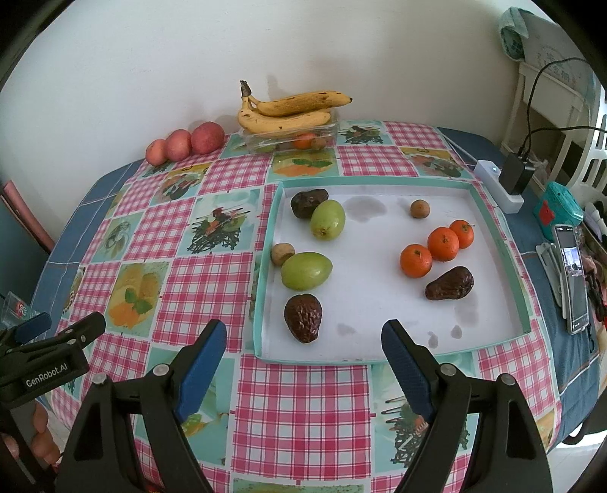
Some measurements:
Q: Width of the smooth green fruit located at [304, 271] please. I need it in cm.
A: That'd be about 4.9 centimetres.
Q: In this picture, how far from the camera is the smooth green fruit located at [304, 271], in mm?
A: I'd say 221 millimetres.
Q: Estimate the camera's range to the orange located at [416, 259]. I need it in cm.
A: The camera is 21.7 centimetres from the orange located at [416, 259].
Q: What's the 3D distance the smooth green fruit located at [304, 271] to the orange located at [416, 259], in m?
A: They're about 0.114 metres apart.
